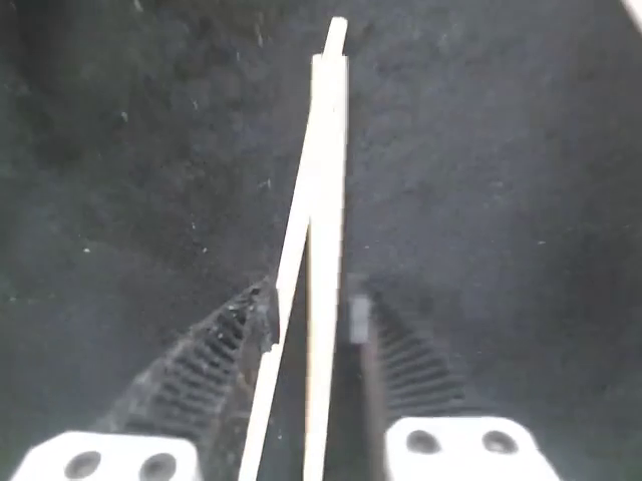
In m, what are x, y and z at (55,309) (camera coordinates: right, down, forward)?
(-0.078, 0.023, 0.138)

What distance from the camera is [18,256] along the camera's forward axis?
13.5 cm

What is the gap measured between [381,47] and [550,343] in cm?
10.3

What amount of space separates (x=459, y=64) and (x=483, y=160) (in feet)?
0.092

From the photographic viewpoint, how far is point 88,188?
5.20 inches

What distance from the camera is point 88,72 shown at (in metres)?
0.126

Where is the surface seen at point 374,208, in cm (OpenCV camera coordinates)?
(1.8, -0.7, 13.5)

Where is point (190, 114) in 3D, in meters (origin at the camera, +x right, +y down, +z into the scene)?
(-0.035, -0.034, 0.130)

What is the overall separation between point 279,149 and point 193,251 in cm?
3.9

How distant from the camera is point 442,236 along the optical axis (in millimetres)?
137

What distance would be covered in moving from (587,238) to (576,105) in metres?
0.040

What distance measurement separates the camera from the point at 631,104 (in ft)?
0.439

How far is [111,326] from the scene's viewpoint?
139 mm

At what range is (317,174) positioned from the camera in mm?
133

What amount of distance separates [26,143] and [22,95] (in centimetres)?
1.3

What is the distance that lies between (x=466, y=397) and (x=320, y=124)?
0.267ft

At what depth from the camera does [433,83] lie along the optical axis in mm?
130

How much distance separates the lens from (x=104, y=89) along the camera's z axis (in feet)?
0.417
